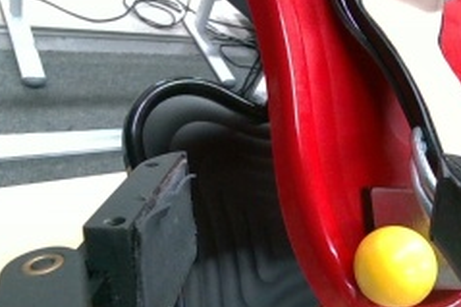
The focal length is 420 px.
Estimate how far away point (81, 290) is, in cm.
6.4
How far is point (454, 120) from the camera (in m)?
0.180
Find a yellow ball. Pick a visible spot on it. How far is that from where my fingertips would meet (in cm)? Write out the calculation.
Where the fingertips would meet: at (325, 213), depth ≈ 11.2 cm
Yellow ball: at (396, 263), depth ≈ 15.4 cm
Forward = object depth - fingertip depth = 15.4 - 11.2 = 4.2 cm
Right of the fingertips ≈ 3.0 cm
Down from the fingertips ≈ 2.1 cm
Straight-line distance = √(forward² + right² + down²) = √(4.2² + 3.0² + 2.1²) = 5.6 cm
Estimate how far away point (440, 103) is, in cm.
18.0
